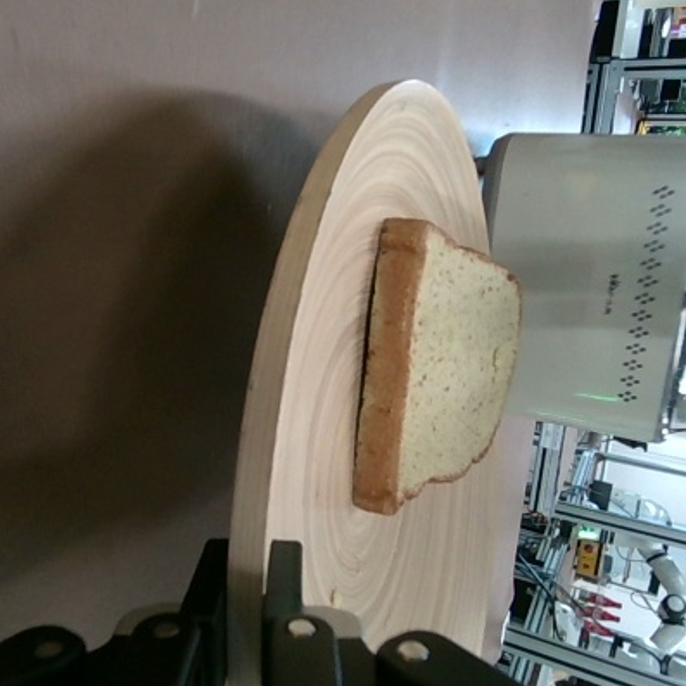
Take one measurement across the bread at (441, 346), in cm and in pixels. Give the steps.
True span ~ 9.2 cm
Edges: (426, 483), (453, 243)
Span in the image = sqrt((453 - 426)**2 + (483 - 243)**2) = 242 px
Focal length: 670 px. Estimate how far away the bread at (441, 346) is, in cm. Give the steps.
Distance = focal length * true span / span in the image = 670 * 9.2 / 242 = 25.5 cm
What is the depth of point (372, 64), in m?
0.34
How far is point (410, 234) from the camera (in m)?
0.23
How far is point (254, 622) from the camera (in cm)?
13.6
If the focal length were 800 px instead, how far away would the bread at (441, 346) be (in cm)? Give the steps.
Distance = focal length * true span / span in the image = 800 * 9.2 / 242 = 30.4 cm
